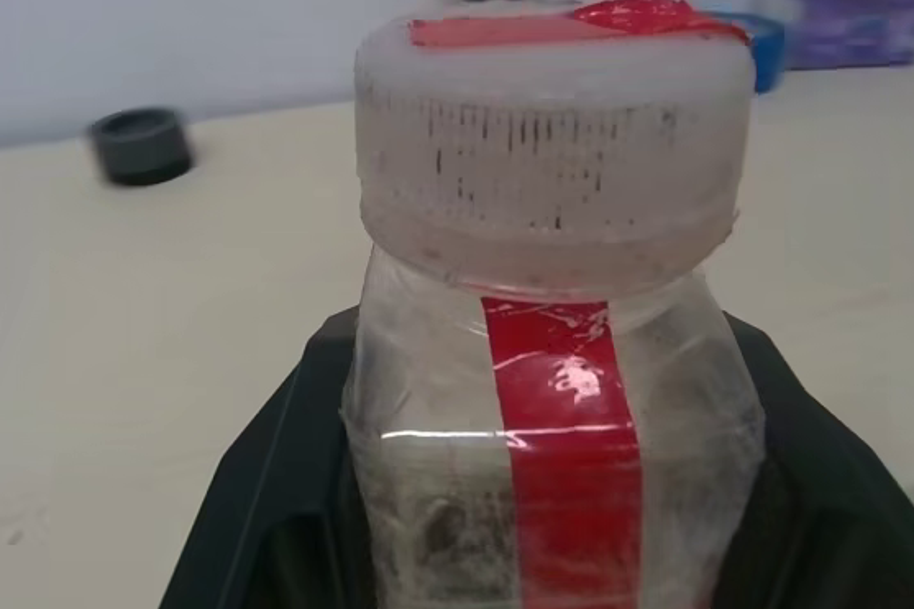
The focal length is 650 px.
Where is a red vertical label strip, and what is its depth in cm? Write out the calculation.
Location: (562, 396)
Opposite edges: (513, 480), (640, 464)
Size in pixels = sqrt((640 - 513)^2 + (480 - 464)^2) = 128 px
Actual size: about 1.1 cm
Distance = focal length * actual size / size in pixels = 650 * 1.1 / 128 = 5.6 cm
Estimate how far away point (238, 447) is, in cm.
6.6
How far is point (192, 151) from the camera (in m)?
0.478
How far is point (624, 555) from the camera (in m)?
0.062
